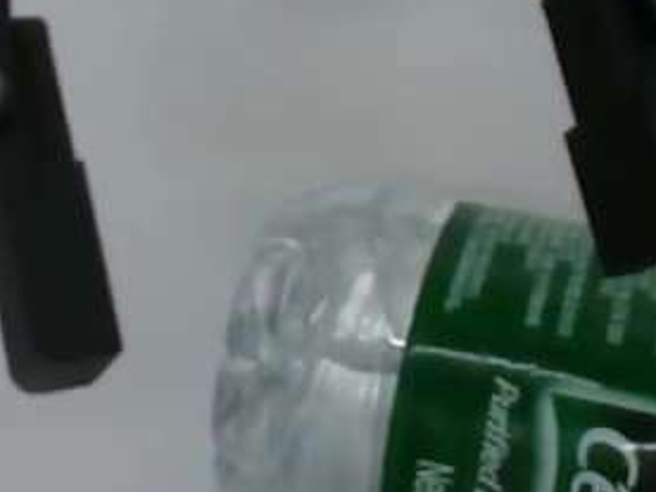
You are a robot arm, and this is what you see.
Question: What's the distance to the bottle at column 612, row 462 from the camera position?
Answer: roughly 196 mm

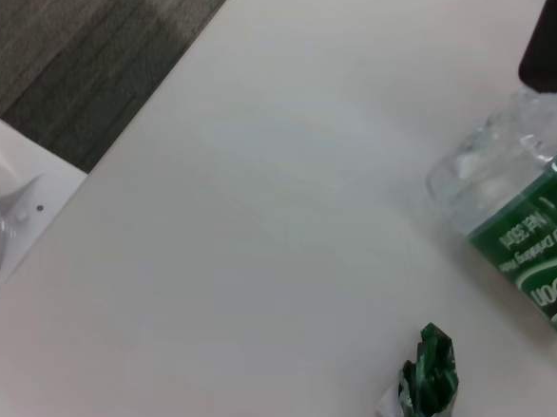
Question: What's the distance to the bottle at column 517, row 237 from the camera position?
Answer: roughly 193 mm

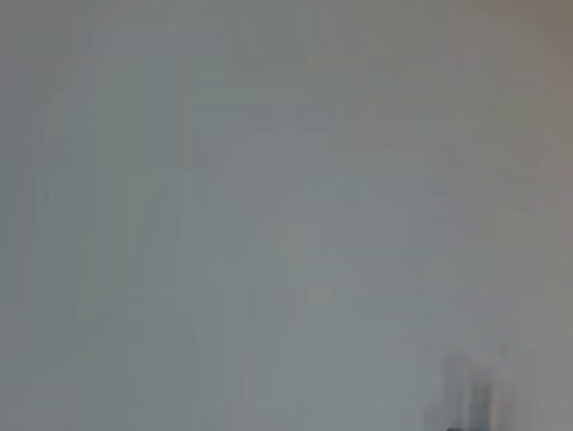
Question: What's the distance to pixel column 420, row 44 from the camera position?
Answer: roughly 216 mm

